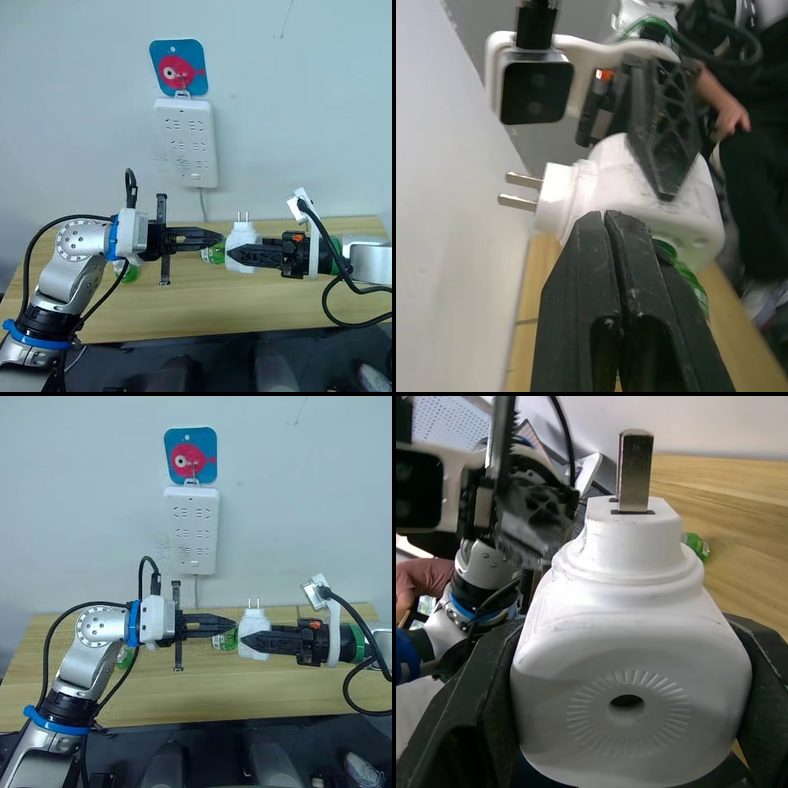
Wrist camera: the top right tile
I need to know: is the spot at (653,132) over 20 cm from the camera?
Nope
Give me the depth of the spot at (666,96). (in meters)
0.131 m
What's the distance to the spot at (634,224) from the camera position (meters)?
0.087 m
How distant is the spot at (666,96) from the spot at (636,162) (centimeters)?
4.0 cm
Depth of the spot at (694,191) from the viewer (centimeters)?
10.6 cm
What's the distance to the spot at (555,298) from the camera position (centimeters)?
6.4 cm
